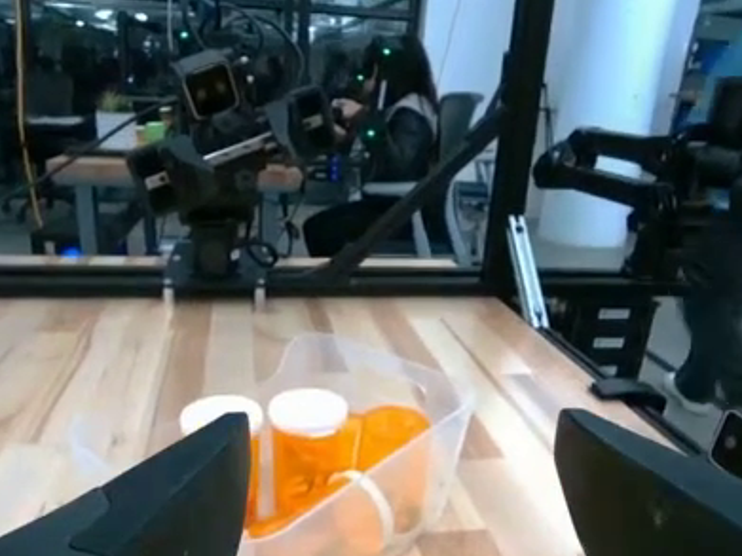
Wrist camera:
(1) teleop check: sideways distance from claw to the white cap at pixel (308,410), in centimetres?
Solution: Approximately 3.8 cm to the left.
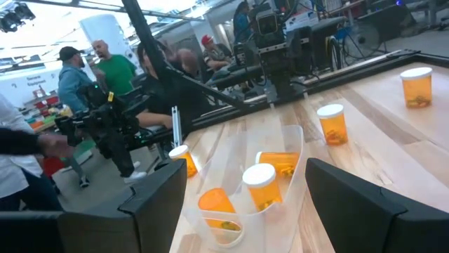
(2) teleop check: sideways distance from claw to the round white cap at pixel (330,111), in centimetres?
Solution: Approximately 17.4 cm to the right.
